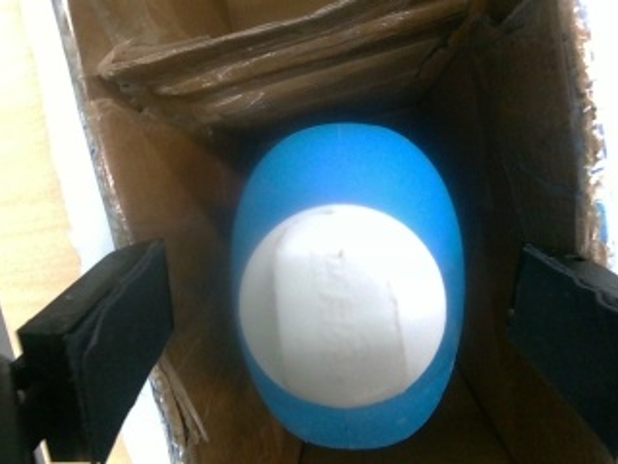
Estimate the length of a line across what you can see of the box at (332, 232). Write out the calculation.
Actual span ≈ 10.1 cm
Edge pixels: (114, 232), (597, 232)
Apparent span = 597 - 114 = 483 px
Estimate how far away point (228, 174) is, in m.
0.17
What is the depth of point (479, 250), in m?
0.15
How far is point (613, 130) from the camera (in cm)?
23.4
